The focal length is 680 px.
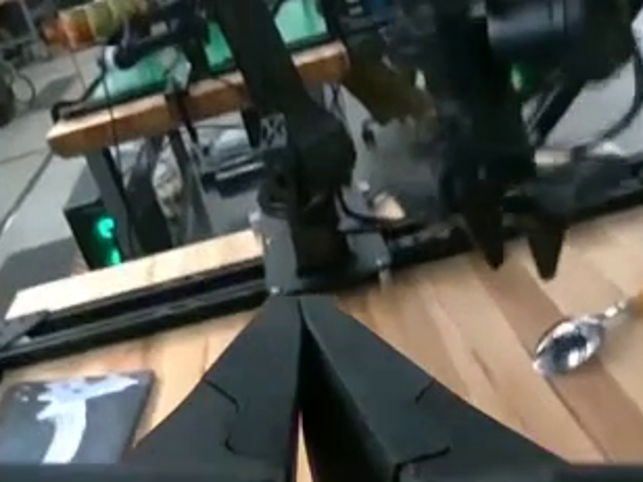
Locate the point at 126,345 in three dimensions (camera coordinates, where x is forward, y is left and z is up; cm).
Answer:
(69.2, 20.5, -10.9)

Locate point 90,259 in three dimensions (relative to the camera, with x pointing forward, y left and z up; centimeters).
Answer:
(217.3, 76.6, -6.3)

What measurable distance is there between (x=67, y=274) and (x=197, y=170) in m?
0.72

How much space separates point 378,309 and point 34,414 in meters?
0.34

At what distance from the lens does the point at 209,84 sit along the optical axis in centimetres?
163.2

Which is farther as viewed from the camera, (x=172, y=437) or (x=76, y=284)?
(x=76, y=284)

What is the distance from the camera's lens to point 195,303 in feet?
2.33

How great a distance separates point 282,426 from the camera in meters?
0.07

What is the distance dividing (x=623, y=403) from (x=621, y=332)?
7.8cm

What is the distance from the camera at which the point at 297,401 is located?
7.2cm

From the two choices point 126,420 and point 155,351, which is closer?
point 126,420

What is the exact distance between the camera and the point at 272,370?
77 mm

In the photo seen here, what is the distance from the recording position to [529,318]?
0.59 meters

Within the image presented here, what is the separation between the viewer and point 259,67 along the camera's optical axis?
0.62 m

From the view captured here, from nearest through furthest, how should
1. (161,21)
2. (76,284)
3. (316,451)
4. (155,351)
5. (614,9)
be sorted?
(316,451)
(614,9)
(155,351)
(76,284)
(161,21)

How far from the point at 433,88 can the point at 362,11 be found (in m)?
1.27

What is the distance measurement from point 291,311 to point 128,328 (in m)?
0.64

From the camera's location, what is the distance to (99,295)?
773 mm

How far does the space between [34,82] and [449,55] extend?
531.7 cm

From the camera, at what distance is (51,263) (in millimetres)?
2934

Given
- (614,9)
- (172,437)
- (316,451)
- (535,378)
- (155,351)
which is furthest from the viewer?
(155,351)

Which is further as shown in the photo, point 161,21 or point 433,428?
point 161,21

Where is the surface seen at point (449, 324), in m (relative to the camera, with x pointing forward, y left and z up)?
(0.609, -0.109, -0.072)
